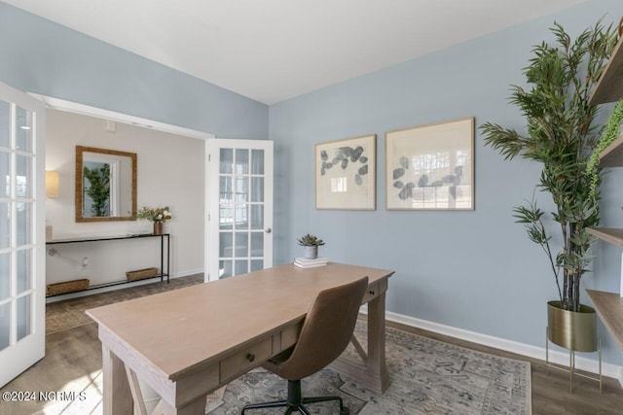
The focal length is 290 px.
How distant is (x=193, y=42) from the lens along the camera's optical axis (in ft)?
8.63

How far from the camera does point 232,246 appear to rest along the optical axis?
3.62m

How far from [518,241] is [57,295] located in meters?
5.05

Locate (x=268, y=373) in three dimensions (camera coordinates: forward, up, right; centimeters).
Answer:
(210, -119, -31)

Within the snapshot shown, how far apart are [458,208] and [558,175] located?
81 centimetres

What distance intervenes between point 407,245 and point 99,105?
10.2 ft

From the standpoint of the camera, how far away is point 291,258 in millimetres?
3936

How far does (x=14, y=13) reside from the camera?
2184 millimetres

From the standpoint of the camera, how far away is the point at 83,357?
2.34m

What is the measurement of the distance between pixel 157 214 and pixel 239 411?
3655mm

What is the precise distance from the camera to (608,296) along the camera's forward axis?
166cm

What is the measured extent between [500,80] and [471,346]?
224 centimetres

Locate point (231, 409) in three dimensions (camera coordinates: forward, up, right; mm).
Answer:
(1713, -1180, -468)

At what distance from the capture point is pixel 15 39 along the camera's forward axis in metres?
2.19

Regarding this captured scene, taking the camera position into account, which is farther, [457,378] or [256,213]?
[256,213]

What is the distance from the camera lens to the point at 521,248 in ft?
7.70

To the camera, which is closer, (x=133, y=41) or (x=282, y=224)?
(x=133, y=41)

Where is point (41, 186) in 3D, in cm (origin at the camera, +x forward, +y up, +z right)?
(232, 17, -213)

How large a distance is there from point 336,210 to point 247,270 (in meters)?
1.36

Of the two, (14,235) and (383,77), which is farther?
(383,77)

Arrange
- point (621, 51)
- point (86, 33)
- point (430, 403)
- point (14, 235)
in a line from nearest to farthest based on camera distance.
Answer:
point (621, 51), point (430, 403), point (14, 235), point (86, 33)

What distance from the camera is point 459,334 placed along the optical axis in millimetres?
2631

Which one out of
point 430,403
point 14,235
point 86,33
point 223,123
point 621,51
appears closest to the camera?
point 621,51
